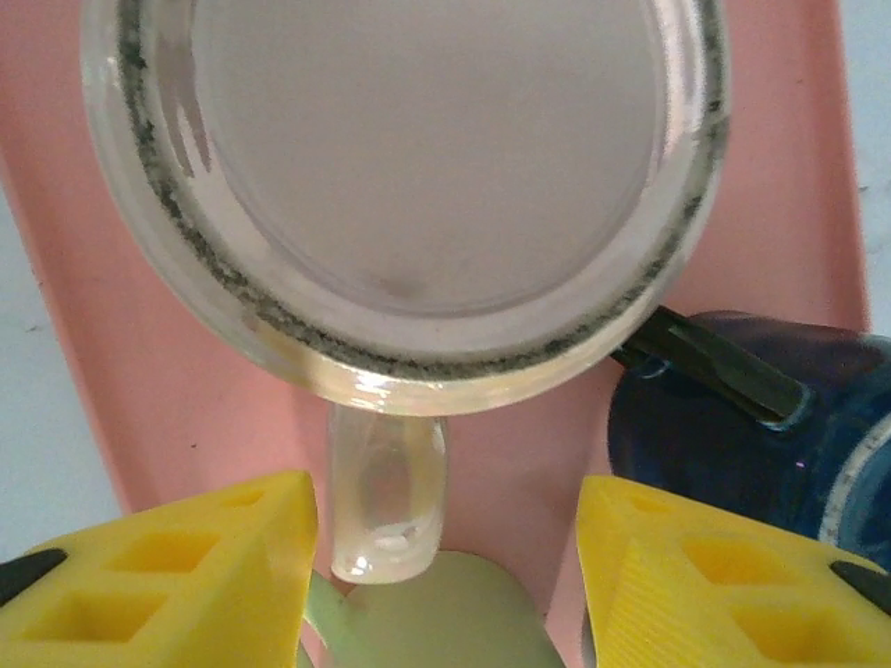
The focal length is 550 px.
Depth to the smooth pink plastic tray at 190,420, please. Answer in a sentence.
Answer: The distance from the camera to the smooth pink plastic tray at 190,420 comes out to 17.3 cm.
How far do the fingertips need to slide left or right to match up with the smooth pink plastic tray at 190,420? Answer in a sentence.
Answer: The lateral move that lines the hand up with the smooth pink plastic tray at 190,420 is 8.3 cm left.
